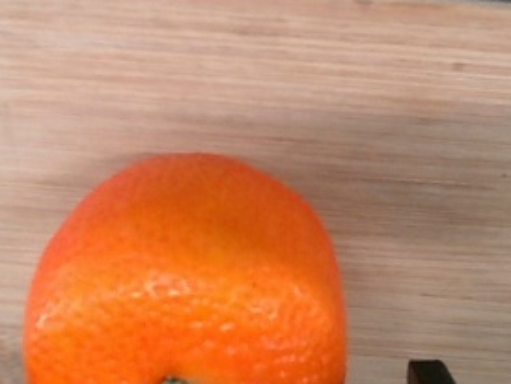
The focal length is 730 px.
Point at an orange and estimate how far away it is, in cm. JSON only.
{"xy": [187, 315], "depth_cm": 12.5}
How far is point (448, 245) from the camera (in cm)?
17.9
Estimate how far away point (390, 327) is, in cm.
18.5
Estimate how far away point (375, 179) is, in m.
0.176
